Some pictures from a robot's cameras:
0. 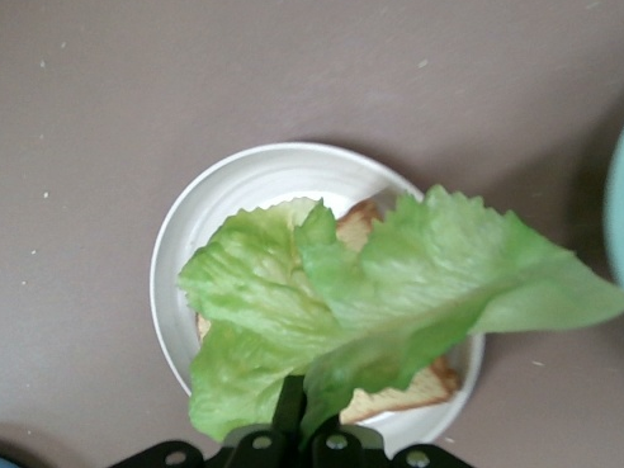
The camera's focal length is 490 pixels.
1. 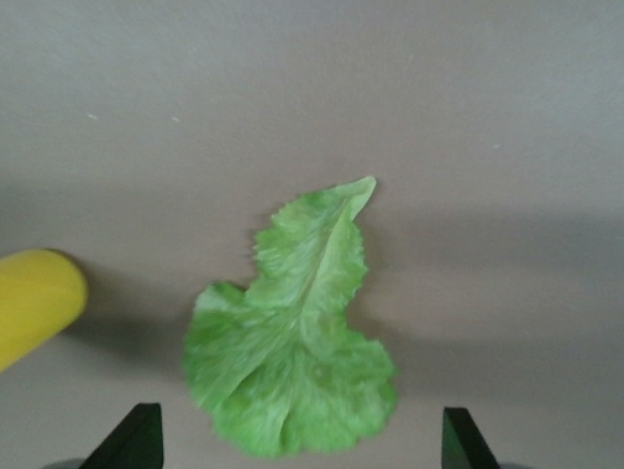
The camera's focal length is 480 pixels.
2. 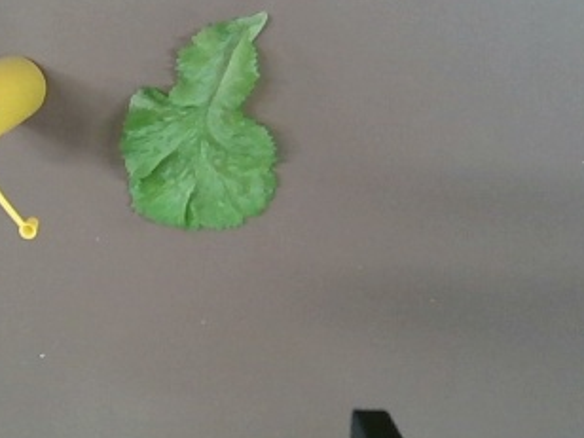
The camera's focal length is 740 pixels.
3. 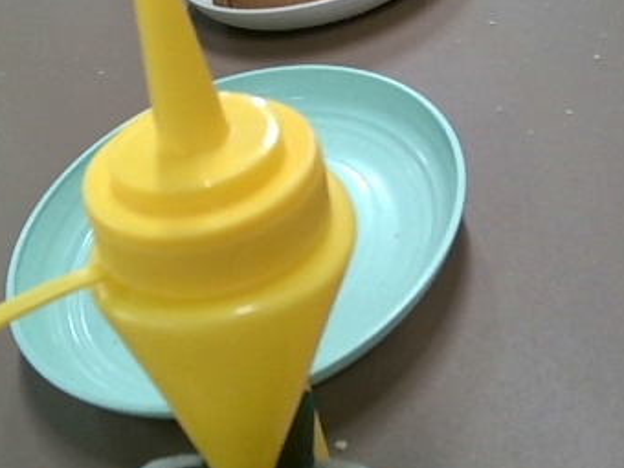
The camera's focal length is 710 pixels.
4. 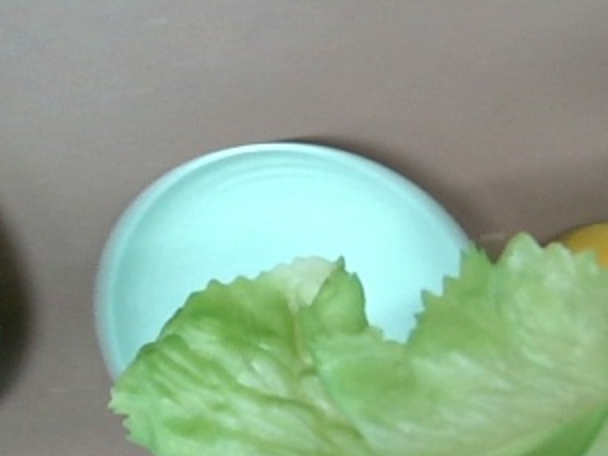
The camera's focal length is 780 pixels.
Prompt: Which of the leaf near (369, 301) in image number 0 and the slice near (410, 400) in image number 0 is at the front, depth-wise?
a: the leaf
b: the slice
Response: a

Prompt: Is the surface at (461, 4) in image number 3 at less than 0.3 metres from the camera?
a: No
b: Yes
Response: a

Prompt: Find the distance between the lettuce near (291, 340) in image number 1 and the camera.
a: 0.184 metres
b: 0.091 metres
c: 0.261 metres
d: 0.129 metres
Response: c

